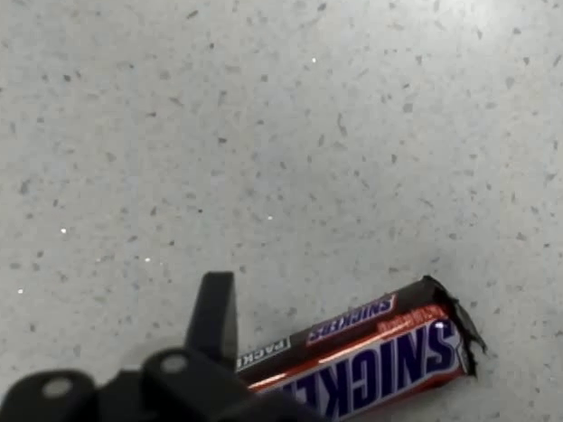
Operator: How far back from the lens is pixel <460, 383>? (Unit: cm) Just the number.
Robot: 22.8
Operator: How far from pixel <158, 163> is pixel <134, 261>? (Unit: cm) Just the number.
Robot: 3.3
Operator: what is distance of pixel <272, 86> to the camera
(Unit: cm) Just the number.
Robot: 20.9
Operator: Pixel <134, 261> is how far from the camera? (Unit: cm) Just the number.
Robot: 21.6
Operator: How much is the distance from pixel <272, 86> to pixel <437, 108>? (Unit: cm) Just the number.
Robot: 5.4
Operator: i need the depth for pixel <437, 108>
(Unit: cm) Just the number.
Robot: 21.2
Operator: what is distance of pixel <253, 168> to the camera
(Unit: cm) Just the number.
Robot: 21.3
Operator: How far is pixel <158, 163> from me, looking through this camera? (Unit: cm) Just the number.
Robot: 21.1
